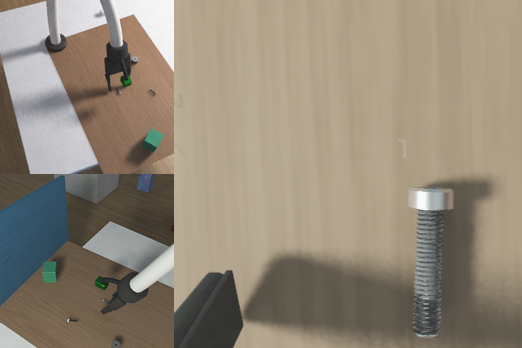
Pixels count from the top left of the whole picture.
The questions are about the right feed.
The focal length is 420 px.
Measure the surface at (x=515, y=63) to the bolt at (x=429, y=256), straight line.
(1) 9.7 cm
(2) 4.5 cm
(2) 4.5 cm
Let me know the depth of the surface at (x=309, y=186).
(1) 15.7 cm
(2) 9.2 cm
(2) 9.2 cm
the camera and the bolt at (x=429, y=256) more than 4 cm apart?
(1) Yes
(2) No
(1) Yes
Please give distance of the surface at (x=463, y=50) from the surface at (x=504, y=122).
1.8 cm
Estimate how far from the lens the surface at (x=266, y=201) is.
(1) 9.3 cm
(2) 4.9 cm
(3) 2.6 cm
(1) 9.3 cm
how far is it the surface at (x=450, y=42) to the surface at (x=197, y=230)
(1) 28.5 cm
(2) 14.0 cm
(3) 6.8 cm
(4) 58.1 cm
(3) 6.8 cm
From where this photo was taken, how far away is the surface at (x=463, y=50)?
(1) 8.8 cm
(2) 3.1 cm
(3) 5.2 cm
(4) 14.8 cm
(1) 8.8 cm
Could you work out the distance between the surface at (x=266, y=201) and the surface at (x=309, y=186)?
1.0 cm
